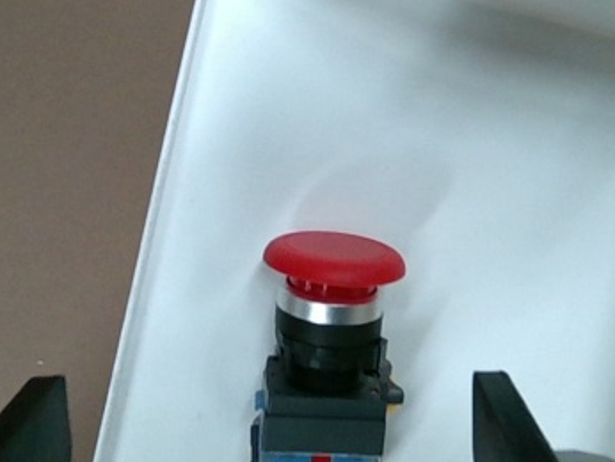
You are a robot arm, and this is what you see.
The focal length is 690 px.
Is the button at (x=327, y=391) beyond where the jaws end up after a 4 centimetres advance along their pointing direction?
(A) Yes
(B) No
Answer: B
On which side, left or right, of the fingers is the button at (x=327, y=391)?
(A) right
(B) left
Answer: A
